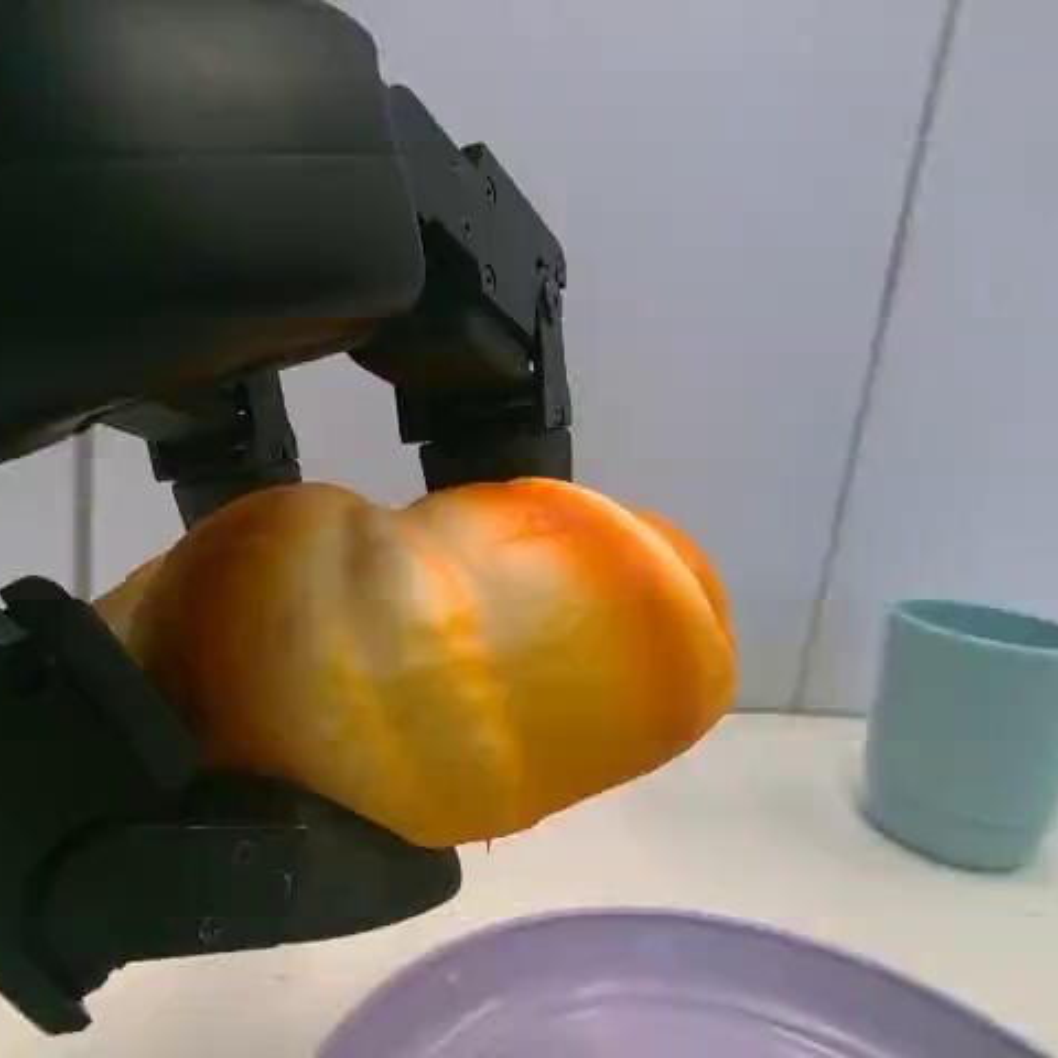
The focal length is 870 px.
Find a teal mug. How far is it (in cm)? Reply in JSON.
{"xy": [995, 699], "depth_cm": 32.9}
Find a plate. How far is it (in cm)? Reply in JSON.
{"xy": [580, 981], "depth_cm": 23.8}
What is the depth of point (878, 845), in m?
0.361
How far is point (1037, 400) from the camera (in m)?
0.444
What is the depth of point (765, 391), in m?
0.442
